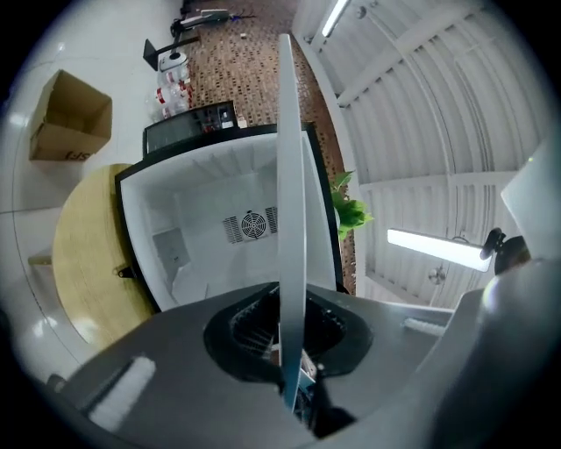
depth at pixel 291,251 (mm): 73
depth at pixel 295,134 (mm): 78
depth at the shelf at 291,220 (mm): 74
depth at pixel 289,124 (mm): 79
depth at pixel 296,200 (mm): 75
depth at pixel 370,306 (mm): 61
